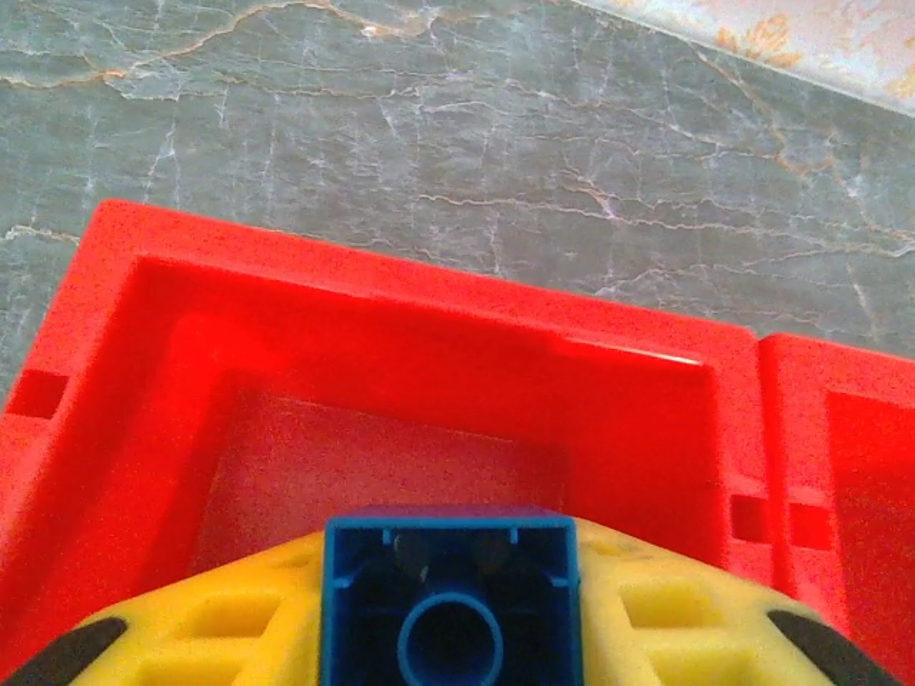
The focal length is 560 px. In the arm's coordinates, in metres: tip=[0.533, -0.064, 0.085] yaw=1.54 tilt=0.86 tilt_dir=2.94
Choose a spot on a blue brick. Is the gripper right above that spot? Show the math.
Blue brick: at (451, 550)
Where the gripper would land: (457, 552)
Error right in the picture ≈ -0.003 m
Error up in the picture ≈ 0.000 m
Picture right, in the arm's axes = (cos(yaw), sin(yaw)) = (cos(1.54), sin(1.54)) = (0.031, 1.000)
Picture up, in the arm's axes = (-sin(yaw), cos(yaw)) = (-1.000, 0.031)
Move = error right × picture right + error up × picture up = -0.003 × (0.031, 1.000) + 0.000 × (-1.000, 0.031) = (0.000, -0.003) m
Goal = tip + move = (0.533, -0.064) + (0.000, -0.003) = (0.533, -0.067) m
Distance to move = √(0.000² + (-0.003)²) = 0.003 m
Lined up (within 0.02 m)? 0.003 < 0.02, so yes
